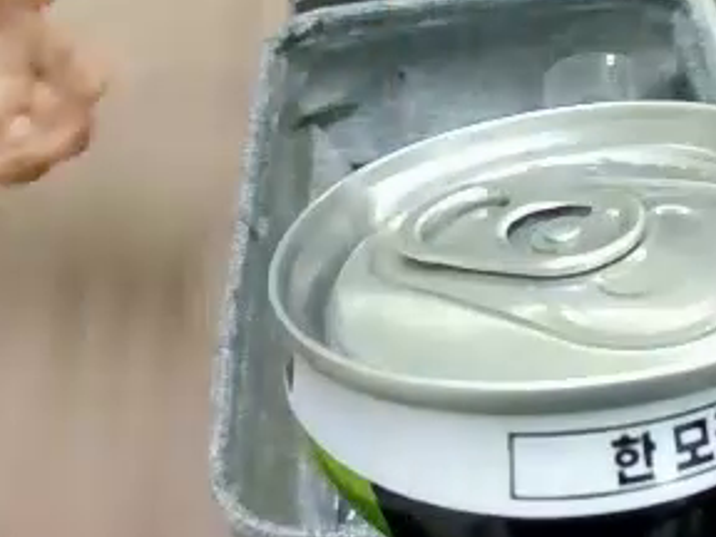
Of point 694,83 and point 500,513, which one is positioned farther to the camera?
point 694,83

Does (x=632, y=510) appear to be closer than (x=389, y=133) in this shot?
Yes

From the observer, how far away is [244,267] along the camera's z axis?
14.16 inches

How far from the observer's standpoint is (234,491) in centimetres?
30.1

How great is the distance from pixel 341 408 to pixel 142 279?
426 millimetres

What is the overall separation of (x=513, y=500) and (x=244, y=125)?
1.642 ft

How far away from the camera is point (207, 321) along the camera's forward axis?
1.578ft

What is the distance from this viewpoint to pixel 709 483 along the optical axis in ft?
0.269

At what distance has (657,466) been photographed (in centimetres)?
8.2

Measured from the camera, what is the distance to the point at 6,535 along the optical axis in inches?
17.04

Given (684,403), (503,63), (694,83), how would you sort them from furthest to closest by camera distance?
1. (503,63)
2. (694,83)
3. (684,403)

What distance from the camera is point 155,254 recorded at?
20.41 inches

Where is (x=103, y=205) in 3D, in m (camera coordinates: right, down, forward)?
(-0.161, -0.039, 0.554)

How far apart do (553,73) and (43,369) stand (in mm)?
327

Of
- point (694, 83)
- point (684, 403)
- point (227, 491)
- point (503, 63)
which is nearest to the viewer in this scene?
point (684, 403)

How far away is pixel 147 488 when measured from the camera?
0.430 metres

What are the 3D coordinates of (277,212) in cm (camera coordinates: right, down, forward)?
(-3.7, -2.5, 41.0)

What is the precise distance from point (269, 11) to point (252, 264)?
321 mm

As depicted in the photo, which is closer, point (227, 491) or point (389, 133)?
point (227, 491)

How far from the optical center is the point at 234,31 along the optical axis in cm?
62.7

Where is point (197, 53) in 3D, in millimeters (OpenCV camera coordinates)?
(-116, -151, 622)

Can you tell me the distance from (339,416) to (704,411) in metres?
0.041

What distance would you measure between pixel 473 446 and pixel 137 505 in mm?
372
